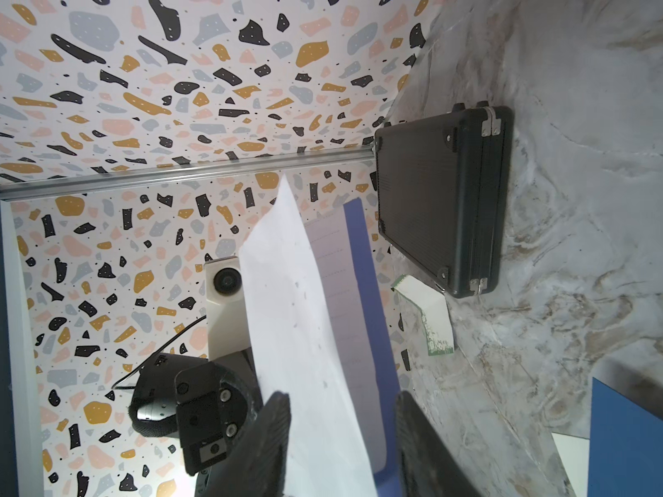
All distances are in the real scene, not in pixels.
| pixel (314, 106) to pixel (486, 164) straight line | 40.6 cm |
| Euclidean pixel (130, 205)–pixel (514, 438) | 94.0 cm |
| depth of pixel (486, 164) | 29.4 cm |
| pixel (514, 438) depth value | 35.9 cm |
